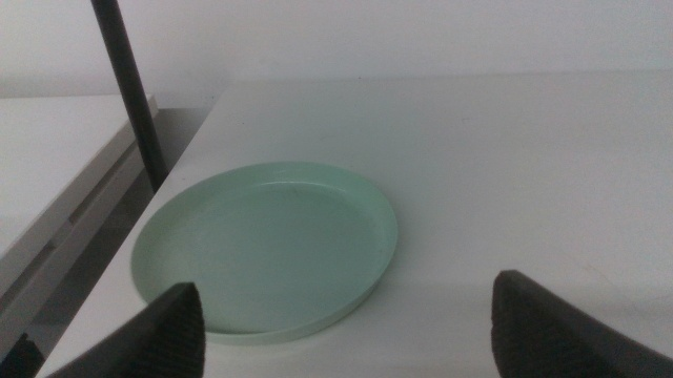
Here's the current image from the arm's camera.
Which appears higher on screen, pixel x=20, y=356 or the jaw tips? The jaw tips are higher in the photo.
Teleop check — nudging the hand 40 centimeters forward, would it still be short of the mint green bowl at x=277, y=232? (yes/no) no
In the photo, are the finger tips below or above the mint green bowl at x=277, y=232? In the photo, the finger tips are below the mint green bowl at x=277, y=232.
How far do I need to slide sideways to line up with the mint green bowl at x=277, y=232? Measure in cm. Lining my fingers up with the mint green bowl at x=277, y=232 takes a sideways move of 4.9 centimeters left.
